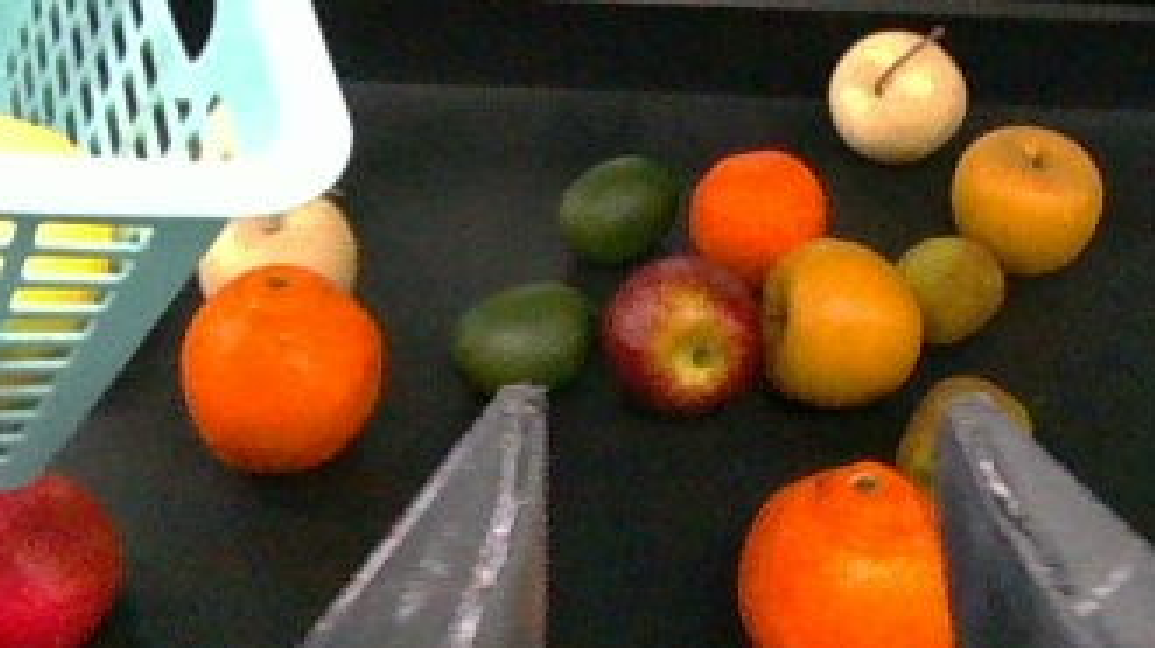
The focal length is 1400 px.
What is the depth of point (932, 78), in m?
0.87
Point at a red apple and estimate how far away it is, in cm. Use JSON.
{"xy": [680, 324], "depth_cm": 67.8}
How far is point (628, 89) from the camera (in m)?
0.97
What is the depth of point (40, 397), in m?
0.42
